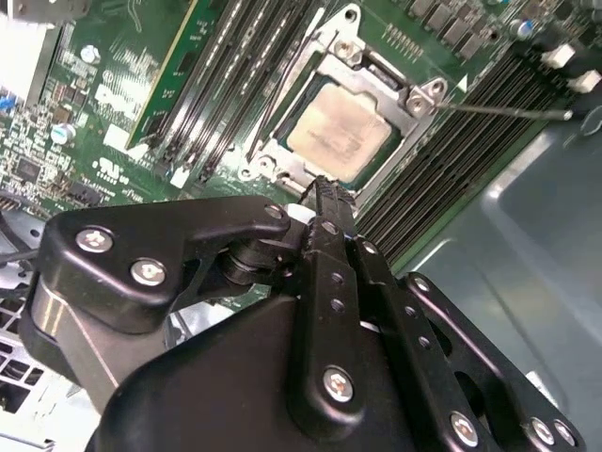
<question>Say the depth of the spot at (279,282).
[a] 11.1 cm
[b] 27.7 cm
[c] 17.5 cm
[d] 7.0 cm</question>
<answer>a</answer>
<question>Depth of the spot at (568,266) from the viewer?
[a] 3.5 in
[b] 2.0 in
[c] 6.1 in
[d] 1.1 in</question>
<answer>c</answer>
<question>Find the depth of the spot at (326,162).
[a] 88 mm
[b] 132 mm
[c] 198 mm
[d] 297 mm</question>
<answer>c</answer>
